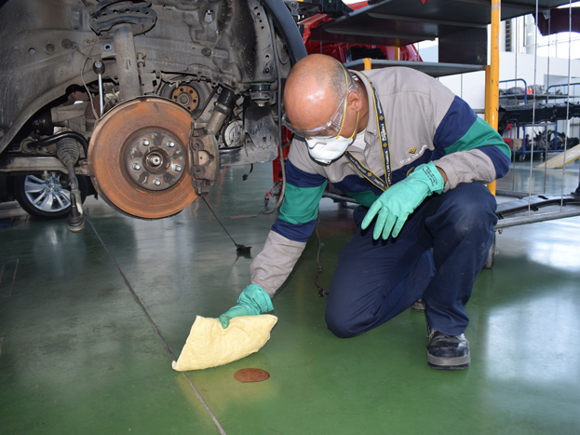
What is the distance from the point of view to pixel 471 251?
148 cm

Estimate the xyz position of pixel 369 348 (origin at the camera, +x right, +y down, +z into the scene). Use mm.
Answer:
(280, 464, 1657)

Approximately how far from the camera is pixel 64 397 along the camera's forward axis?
1.42 m

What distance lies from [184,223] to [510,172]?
17.5 ft

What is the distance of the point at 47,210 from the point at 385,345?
3574mm

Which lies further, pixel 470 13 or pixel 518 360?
pixel 470 13

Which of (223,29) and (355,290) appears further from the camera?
(223,29)

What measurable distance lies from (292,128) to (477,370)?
0.97 metres

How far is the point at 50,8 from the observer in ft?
6.35

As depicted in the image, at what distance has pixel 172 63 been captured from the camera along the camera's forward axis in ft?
6.78

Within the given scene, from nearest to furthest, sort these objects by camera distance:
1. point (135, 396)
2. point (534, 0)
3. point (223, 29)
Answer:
point (135, 396), point (223, 29), point (534, 0)

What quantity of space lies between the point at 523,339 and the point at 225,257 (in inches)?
69.0

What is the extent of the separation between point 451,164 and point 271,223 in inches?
100

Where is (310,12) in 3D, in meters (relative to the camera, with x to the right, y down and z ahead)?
(0.14, -1.38, 3.16)

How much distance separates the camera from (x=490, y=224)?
1.49 meters

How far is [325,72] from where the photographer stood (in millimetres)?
1415

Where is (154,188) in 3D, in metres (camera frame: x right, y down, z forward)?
(-0.55, -0.12, 1.90)

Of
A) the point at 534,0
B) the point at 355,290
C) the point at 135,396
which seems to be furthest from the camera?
the point at 534,0

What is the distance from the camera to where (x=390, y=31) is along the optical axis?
3.66 metres

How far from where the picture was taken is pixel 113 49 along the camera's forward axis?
1.91m

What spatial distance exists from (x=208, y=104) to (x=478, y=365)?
5.29 feet

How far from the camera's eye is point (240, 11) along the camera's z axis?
2196 millimetres

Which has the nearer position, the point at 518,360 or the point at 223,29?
the point at 518,360
